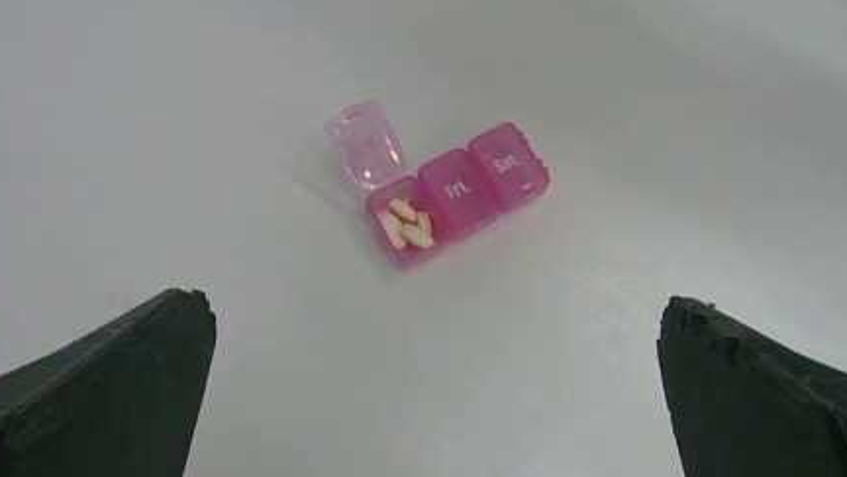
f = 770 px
1. Which sideways direction is toward the pill box at (463, 189) for the gripper, left or right?
right
2. Does a move to the right take the gripper away from the lid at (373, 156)? Reply YES or NO.
YES.
